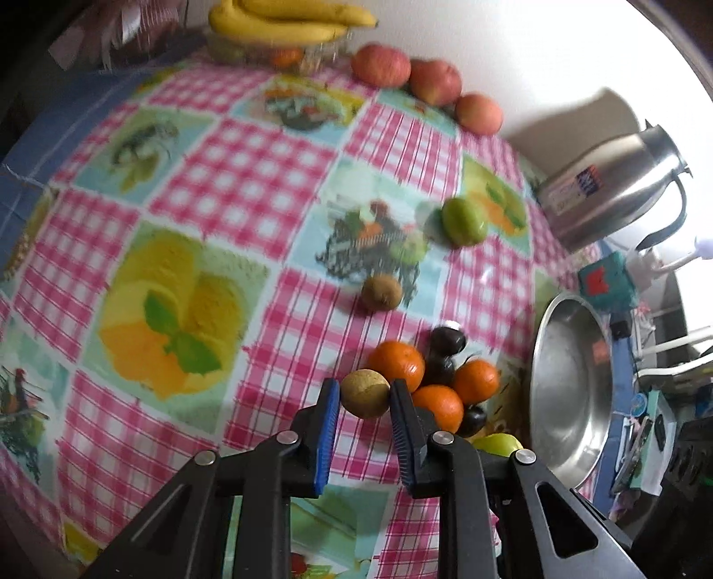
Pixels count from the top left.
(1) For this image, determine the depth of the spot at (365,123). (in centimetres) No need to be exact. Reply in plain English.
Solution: It's 24 cm away.
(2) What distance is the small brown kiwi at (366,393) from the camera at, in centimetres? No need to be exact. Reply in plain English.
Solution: Close to 12 cm.
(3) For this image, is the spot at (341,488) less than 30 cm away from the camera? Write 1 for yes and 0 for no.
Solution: 1
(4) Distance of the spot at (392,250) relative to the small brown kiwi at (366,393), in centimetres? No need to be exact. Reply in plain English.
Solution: They're about 13 cm apart.
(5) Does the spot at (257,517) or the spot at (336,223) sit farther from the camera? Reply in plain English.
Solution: That would be the spot at (336,223).
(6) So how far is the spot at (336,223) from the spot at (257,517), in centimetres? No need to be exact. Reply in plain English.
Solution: Approximately 19 cm.
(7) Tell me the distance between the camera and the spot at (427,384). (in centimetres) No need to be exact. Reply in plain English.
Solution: That's 18 cm.
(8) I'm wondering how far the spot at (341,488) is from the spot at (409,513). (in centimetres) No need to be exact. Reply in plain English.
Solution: roughly 6 cm
